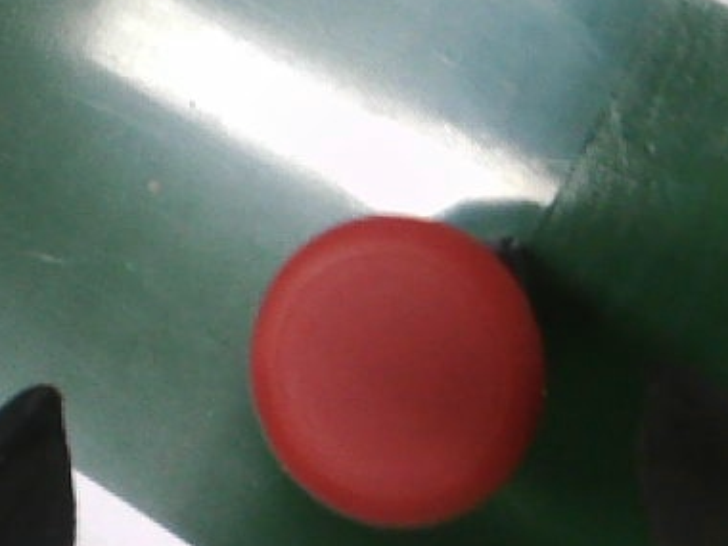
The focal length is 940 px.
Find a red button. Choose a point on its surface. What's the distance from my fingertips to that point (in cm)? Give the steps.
Where the fingertips would meet: at (370, 451), depth ≈ 11.7 cm
Red button: at (397, 357), depth ≈ 13.0 cm
Forward = object depth − fingertip depth = 13.0 − 11.7 = 1.3 cm
Right of the fingertips ≈ 0.4 cm
Down from the fingertips ≈ -0.9 cm
Straight-line distance = √(forward² + right² + down²) = √(1.3² + 0.4² + (-0.9)²) = 1.6 cm
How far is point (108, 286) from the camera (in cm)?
20.5
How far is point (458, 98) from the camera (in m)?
0.194
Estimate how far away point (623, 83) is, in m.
0.188
